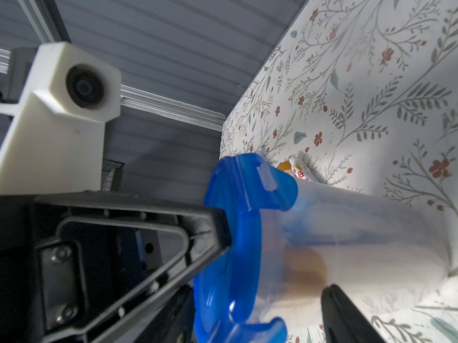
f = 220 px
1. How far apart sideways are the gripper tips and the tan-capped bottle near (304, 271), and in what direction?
17 mm to the right
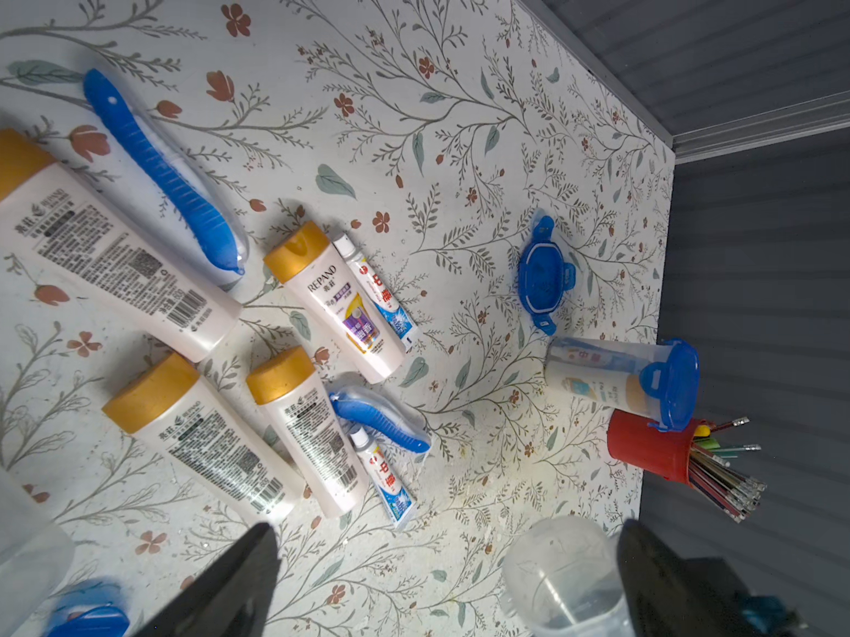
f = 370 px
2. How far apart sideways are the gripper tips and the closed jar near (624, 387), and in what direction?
192 mm to the right
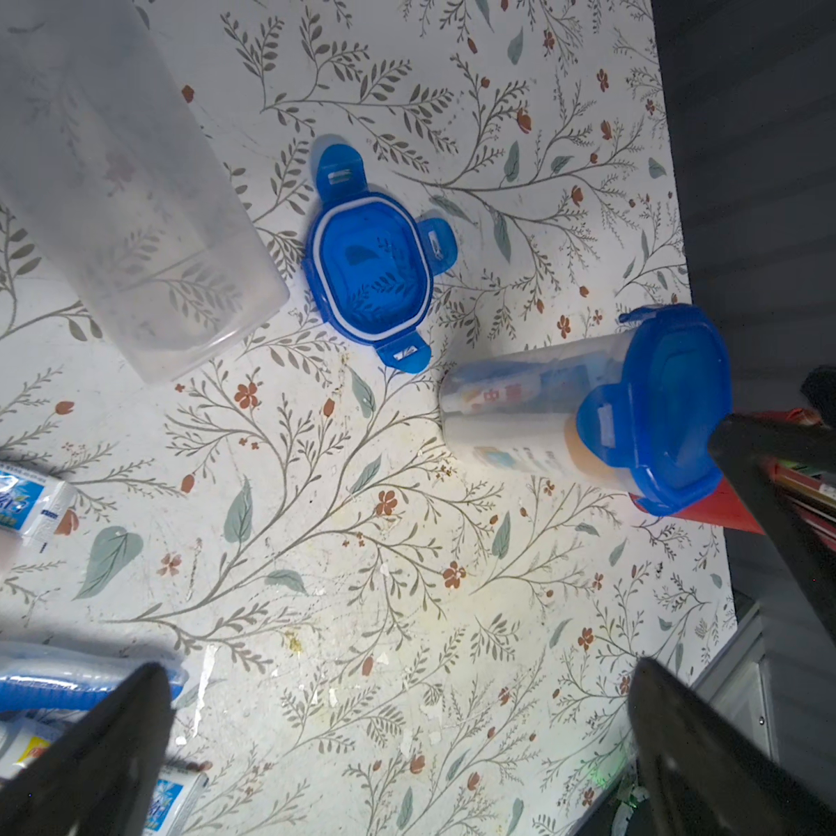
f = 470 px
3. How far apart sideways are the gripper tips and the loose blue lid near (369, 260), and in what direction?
14 mm to the left
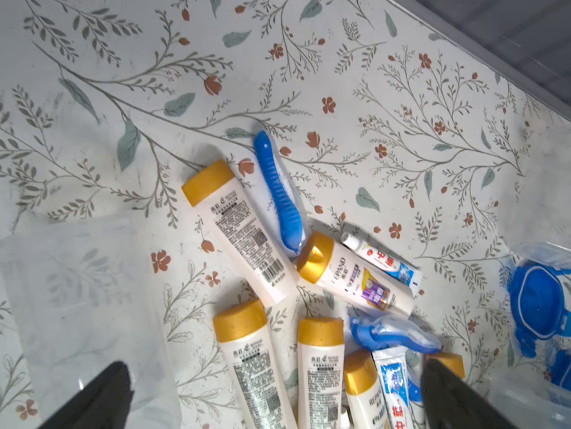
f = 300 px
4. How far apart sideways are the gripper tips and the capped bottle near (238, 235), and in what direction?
26 mm to the left
